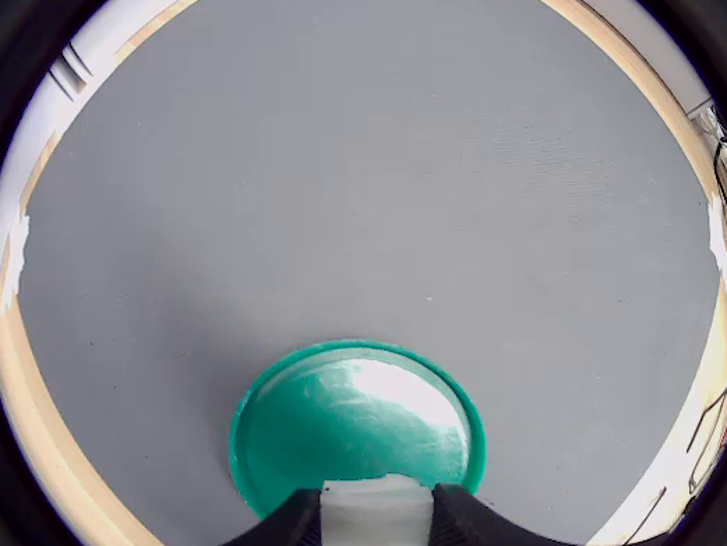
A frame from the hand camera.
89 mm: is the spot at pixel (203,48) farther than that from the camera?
yes
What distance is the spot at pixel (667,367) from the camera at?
I'd say 12.6 cm.
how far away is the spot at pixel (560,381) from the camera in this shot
It's roughly 12.4 cm from the lens.
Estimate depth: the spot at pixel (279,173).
That's 13.1 cm.
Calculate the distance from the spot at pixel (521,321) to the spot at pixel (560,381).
Close to 3.0 cm.
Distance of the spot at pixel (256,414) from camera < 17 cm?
yes
